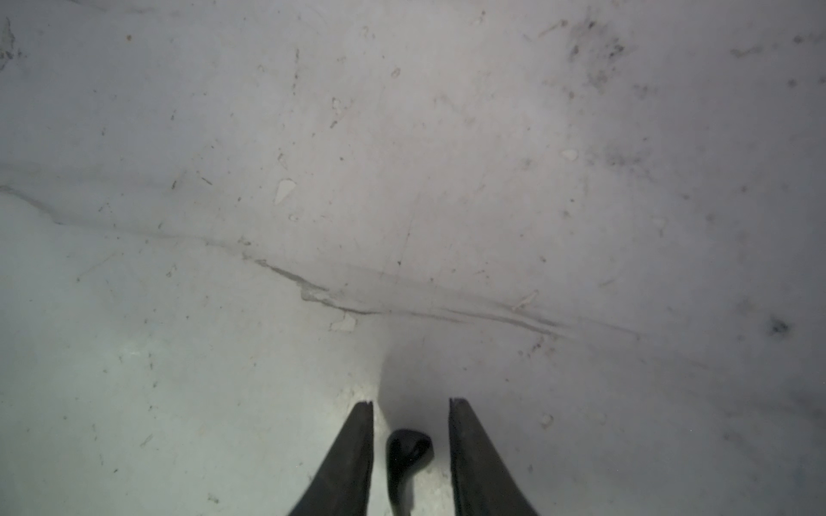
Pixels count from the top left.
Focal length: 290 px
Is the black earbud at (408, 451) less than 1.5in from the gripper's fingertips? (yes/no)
yes
